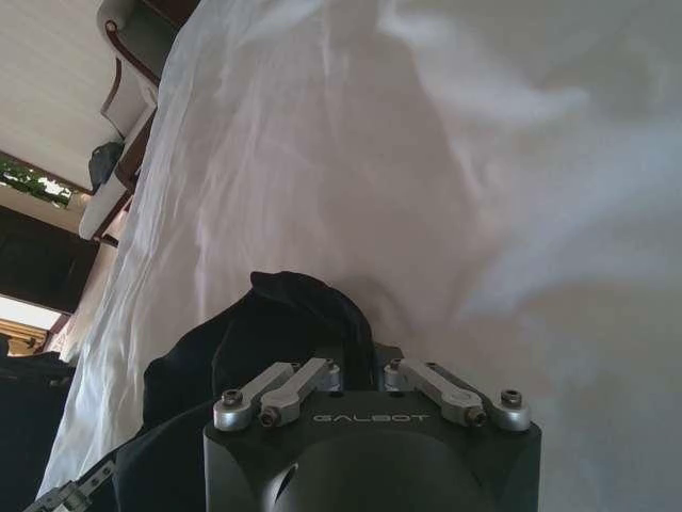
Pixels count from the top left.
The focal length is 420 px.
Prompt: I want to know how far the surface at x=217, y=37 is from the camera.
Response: about 77.1 cm

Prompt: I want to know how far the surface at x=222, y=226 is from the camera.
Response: about 40.4 cm

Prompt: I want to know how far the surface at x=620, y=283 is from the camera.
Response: about 13.8 cm

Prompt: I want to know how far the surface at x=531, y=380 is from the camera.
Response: about 14.7 cm

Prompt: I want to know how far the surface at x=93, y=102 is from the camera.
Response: about 329.2 cm

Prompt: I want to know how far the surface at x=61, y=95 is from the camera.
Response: about 322.3 cm

